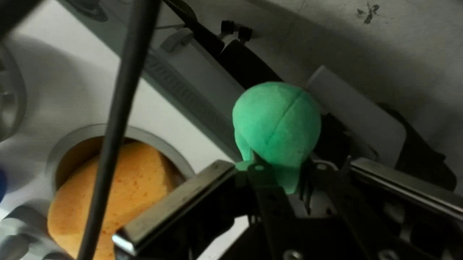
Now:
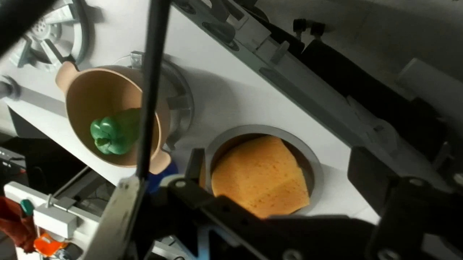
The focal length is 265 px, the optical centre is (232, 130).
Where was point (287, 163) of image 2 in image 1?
[152, 179]
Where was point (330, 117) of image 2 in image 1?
[225, 121]
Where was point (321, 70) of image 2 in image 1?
[237, 73]
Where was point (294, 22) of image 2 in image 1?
[222, 24]
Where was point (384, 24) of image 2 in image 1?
[306, 37]
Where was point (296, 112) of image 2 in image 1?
[167, 110]
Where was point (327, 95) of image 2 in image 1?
[234, 98]
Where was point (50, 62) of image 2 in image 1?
out of view
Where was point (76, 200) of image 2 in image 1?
out of view
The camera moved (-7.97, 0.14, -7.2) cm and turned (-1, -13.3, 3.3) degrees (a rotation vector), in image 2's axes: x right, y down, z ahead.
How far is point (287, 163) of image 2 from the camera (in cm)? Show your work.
In image 1: (152, 179)
Lens distortion: small
Without the rotation = (152, 179) rotated by (1, 13.3, -3.3) degrees = (219, 175)
Parallax in x = 219 - 287 = -68 px
Pixels from centre = 219 - 232 = -13 px
Depth = (focal length * move right - pixels from centre * move ahead) / parallax = (265 * (-7.97) - (-13) * (-7.2)) / (-68) = (-2112.05 - 93.6) / (-68) = -2205.65 / (-68) = 32.4 cm
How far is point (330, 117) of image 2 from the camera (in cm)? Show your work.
In image 1: (225, 121)
Lens distortion: small
Without the rotation = (225, 121) rotated by (1, 13.3, -3.3) degrees = (287, 115)
Parallax in x = 287 - 330 = -43 px
Pixels from centre = 287 - 232 = 55 px
Depth = (focal length * move right - pixels from centre * move ahead) / parallax = (265 * (-7.97) - 55 * (-7.2)) / (-43) = (-2112.05 - (-396)) / (-43) = -1716.05 / (-43) = 39.9 cm
